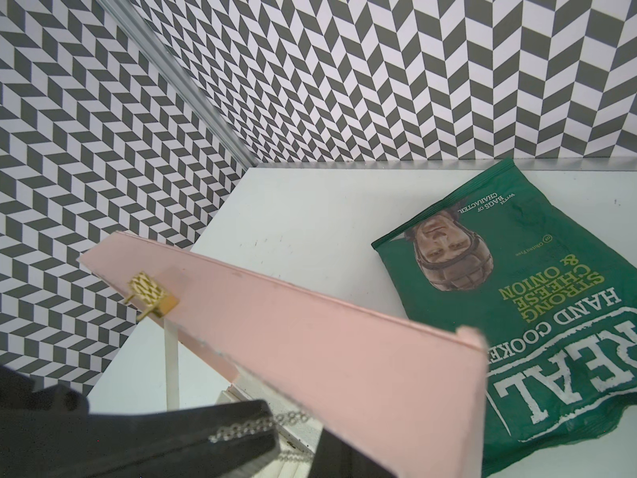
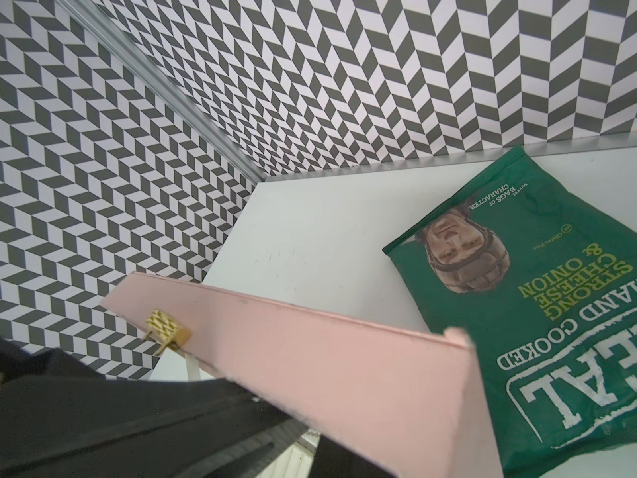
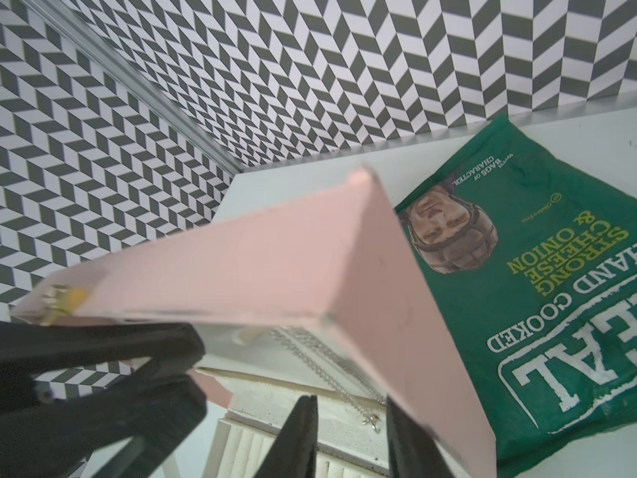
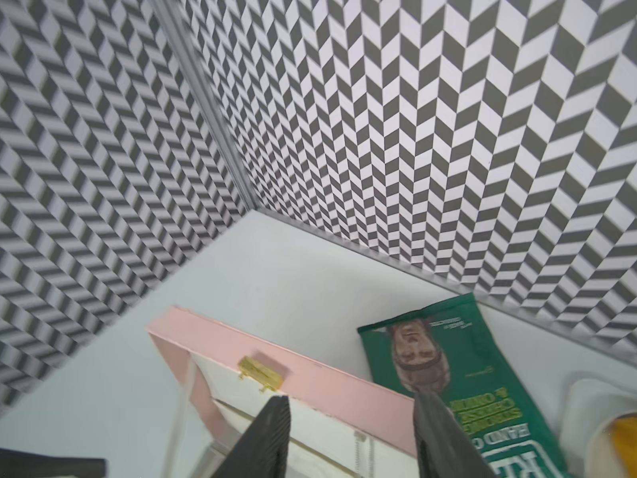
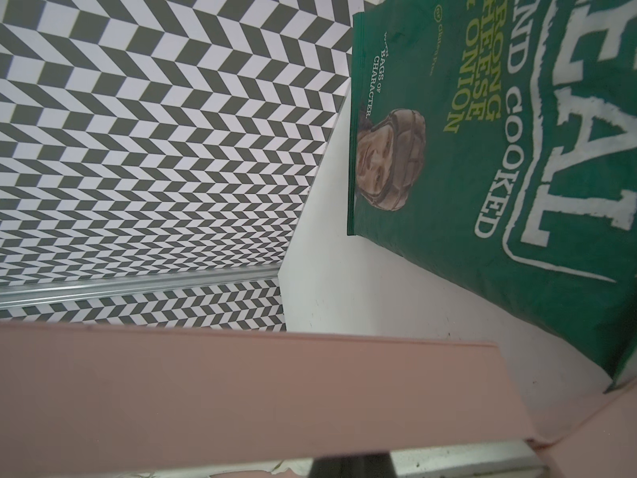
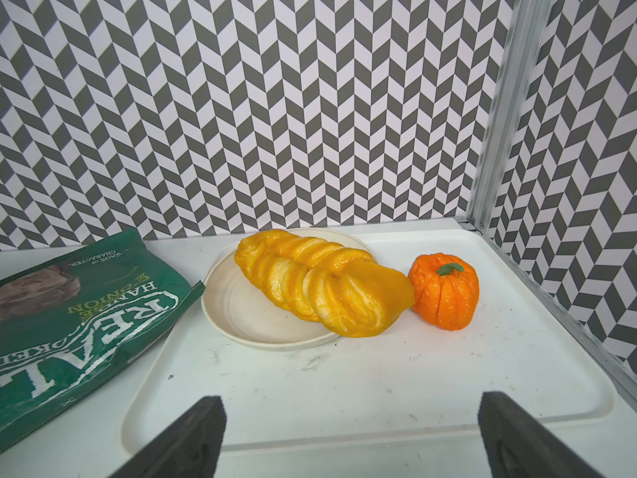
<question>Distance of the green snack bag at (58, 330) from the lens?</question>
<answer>Approx. 26.5 cm</answer>
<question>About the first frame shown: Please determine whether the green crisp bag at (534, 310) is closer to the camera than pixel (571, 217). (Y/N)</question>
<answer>Y</answer>
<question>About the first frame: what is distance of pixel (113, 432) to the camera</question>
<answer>Approx. 7.0 cm</answer>
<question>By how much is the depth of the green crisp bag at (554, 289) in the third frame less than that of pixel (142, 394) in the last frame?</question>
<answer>2.9 cm</answer>
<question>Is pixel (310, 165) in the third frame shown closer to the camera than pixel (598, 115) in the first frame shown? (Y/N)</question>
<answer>N</answer>
